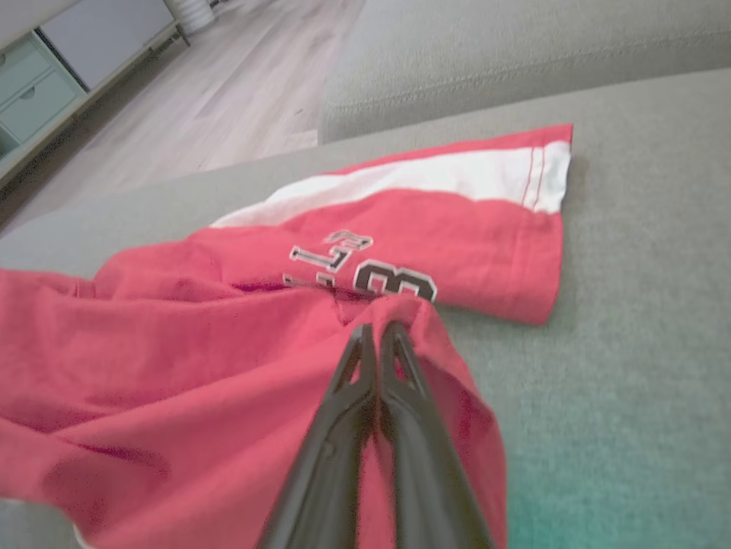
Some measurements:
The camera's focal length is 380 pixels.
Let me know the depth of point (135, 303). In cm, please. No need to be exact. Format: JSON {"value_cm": 16}
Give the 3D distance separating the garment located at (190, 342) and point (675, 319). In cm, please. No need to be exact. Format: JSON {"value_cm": 18}
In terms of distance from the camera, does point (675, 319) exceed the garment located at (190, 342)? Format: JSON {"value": false}
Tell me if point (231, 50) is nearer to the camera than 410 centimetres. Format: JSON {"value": true}
